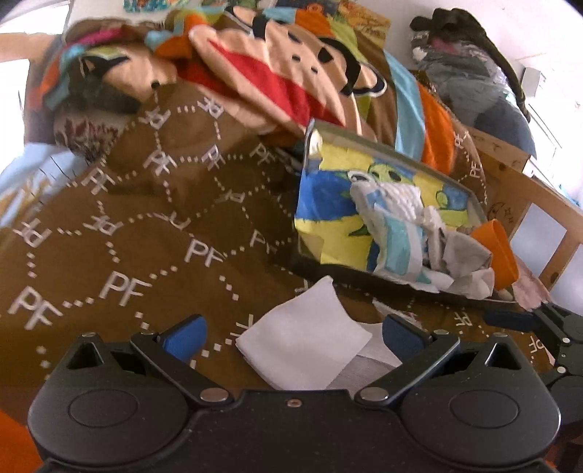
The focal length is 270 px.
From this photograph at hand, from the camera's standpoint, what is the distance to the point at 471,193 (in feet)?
1.503

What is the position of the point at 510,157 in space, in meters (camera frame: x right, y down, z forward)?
(0.665, -0.279, 0.605)

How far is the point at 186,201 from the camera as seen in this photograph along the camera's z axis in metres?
0.278

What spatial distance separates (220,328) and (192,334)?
2.58 inches

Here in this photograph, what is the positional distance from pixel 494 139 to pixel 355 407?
0.984m

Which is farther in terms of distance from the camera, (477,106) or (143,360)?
(477,106)

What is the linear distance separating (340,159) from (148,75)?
31.4 centimetres

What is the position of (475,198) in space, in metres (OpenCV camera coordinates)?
(0.362, -0.098, 0.449)

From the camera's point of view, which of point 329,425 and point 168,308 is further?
point 168,308

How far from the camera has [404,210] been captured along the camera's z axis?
31.9 centimetres

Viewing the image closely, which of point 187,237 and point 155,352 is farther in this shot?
point 187,237

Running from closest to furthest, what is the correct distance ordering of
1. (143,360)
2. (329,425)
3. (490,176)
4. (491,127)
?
(329,425) < (143,360) < (490,176) < (491,127)

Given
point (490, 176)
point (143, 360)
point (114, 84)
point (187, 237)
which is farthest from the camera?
point (490, 176)

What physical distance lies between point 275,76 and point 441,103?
21.43 inches

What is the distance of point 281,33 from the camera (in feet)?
1.170

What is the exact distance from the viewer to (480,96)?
2.439ft

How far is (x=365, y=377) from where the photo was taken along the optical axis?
165 mm

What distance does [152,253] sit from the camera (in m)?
0.199

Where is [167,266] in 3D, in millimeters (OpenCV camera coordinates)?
(-99, 15, 195)

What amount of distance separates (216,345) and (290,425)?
125 mm

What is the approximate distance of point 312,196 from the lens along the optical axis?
12.57 inches

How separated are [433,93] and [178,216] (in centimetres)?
81.6

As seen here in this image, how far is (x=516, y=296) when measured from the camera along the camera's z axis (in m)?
0.356
